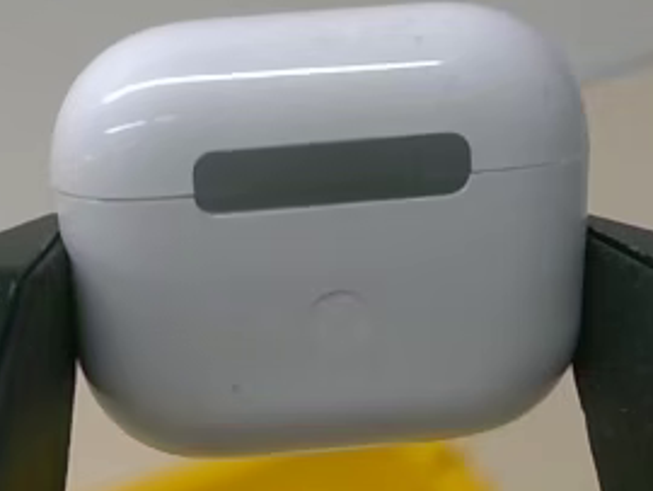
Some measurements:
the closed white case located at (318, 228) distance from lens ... 86 mm.
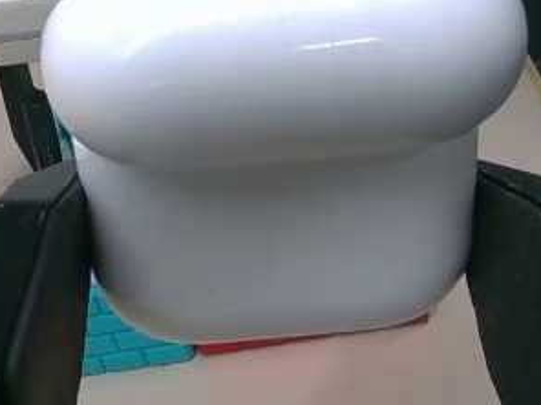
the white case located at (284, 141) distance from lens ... 75 mm.
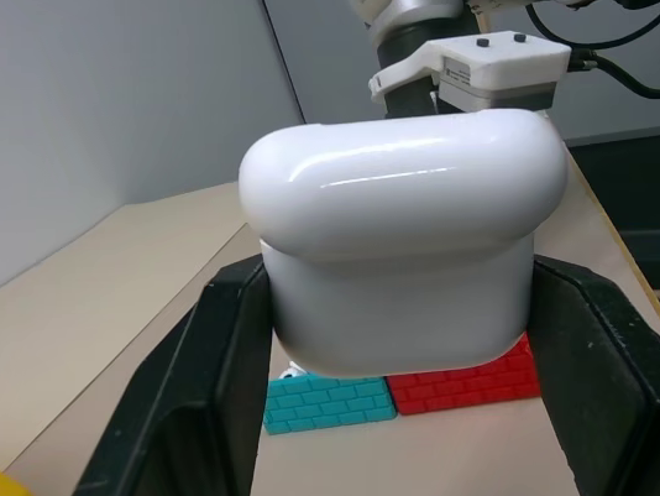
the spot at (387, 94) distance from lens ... 278 mm.
